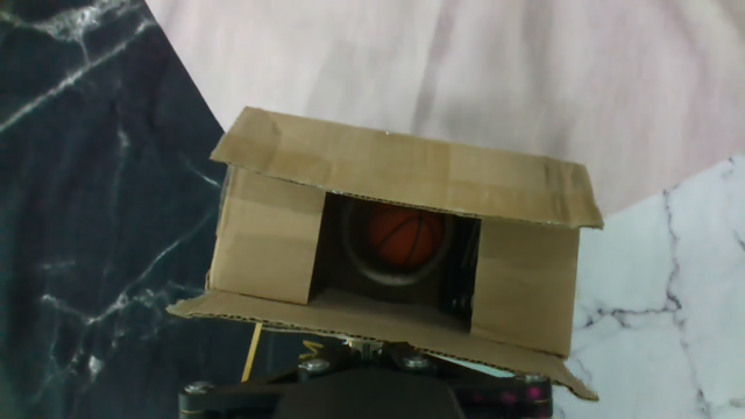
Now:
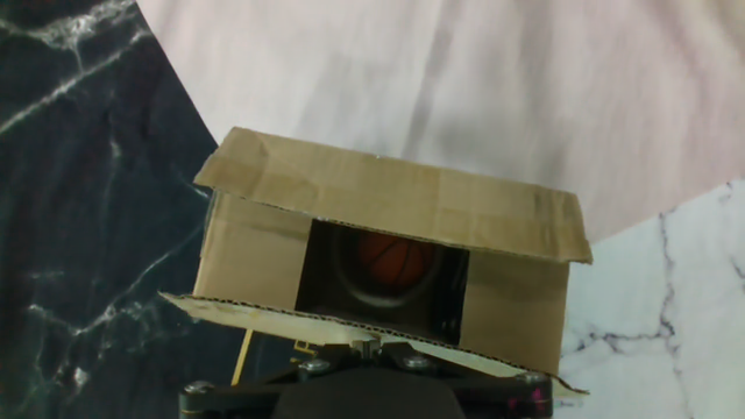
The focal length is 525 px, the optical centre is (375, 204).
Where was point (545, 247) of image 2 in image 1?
[556, 214]
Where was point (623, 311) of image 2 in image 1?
[630, 286]
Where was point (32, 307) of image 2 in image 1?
[44, 298]
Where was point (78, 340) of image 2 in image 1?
[91, 329]
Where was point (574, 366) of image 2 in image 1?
[583, 341]
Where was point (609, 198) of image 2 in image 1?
[613, 176]
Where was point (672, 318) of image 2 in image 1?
[678, 292]
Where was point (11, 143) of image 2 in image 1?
[19, 136]
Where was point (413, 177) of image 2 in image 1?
[424, 151]
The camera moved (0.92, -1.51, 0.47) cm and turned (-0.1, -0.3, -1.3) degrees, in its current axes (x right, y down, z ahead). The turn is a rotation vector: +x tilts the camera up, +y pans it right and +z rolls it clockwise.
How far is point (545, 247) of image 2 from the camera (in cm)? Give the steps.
In image 1: (556, 214)
Lens distortion: small
Corrected for the turn = (556, 214) rotated by (0.1, 0.3, 1.3) degrees = (559, 217)
Shift in y = 217 − 247 = -30 px
Pixels from centre = 217 − 204 = 13 px
Depth = (focal length × move down − pixels from centre × move ahead) / shift = (525 × (-1.51) − 13 × 0.47) / (-30) = (-792.75 − 6.11) / (-30) = -798.86 / (-30) = 26.6 cm
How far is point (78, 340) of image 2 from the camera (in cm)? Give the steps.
In image 1: (91, 329)
Lens distortion: small
Corrected for the turn = (91, 329) rotated by (0.1, 0.3, 1.3) degrees = (92, 321)
Shift in y = 321 − 340 = -19 px
Pixels from centre = 321 − 204 = 117 px
Depth = (focal length × move down − pixels from centre × move ahead) / shift = (525 × (-1.51) − 117 × 0.47) / (-19) = (-792.75 − 54.99) / (-19) = -847.74 / (-19) = 44.6 cm
